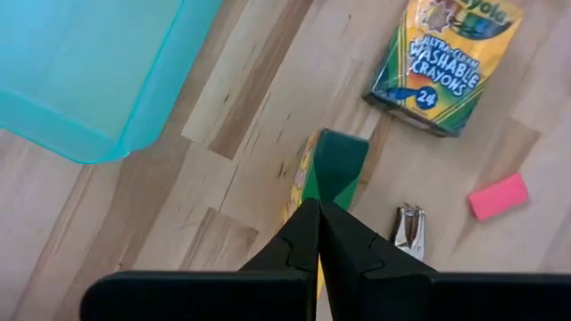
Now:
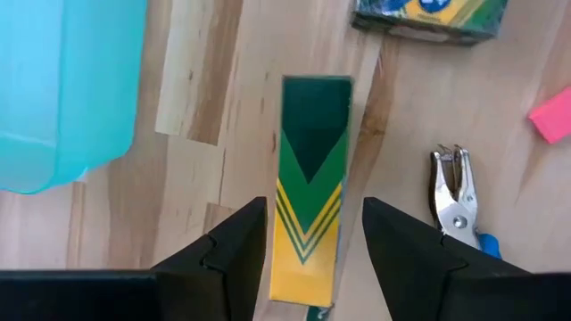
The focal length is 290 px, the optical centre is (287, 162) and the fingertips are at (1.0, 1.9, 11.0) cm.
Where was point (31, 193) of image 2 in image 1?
[84, 163]
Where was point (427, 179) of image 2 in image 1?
[391, 227]
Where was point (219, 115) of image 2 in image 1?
[242, 135]
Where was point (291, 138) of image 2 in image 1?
[318, 173]
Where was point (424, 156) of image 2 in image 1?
[392, 208]
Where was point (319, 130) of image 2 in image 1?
[339, 173]
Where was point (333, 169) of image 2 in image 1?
[342, 203]
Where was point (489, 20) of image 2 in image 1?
[457, 125]
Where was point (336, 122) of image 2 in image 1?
[352, 171]
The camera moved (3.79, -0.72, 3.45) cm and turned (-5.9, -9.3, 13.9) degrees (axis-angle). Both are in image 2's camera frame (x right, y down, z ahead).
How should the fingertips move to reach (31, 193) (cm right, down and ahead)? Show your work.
In image 1: (84, 163)
Lens distortion: small
With the camera's turn undone = (84, 163) rotated by (5.9, 9.3, -13.9) degrees = (150, 174)
Parallax in x = 150 - 31 = 119 px
Pixels from centre = 150 - 287 = -137 px
Depth = (focal length * move right - pixels from centre * move ahead) / parallax = (290 * 3.79 - (-137) * 3.45) / 119 = (1099.1 - (-472.65)) / 119 = 1571.75 / 119 = 13.2 cm
Right of the camera = (x - centre x) * depth / focal length = (31 - 287) * 13.2 / 290 = -11.7 cm
Down from the camera = (y - centre y) * depth / focal length = (193 - 162) * 13.2 / 290 = 1.4 cm
Offset = (right, down, depth) - fingertips = (-11.7, 1.4, 13.2) - (1.0, 1.9, 11.0) = (-12.7, -0.5, 2.2) cm
Between the fingers? no
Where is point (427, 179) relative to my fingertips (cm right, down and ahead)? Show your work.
In image 1: (391, 227)
Lens distortion: small
With the camera's turn undone = (391, 227) rotated by (5.9, 9.3, -13.9) degrees = (456, 166)
Parallax in x = 456 - 427 = 29 px
Pixels from centre = 456 - 287 = 169 px
Depth = (focal length * move right - pixels from centre * move ahead) / parallax = (290 * 3.79 - 169 * 3.45) / 29 = (1099.1 - 583.05) / 29 = 516.05 / 29 = 17.8 cm
Right of the camera = (x - centre x) * depth / focal length = (427 - 287) * 17.8 / 290 = 8.6 cm
Down from the camera = (y - centre y) * depth / focal length = (179 - 162) * 17.8 / 290 = 1.0 cm
Offset = (right, down, depth) - fingertips = (8.6, 1.0, 17.8) - (1.0, 1.9, 11.0) = (7.6, -0.9, 6.8) cm
Between the fingers? no
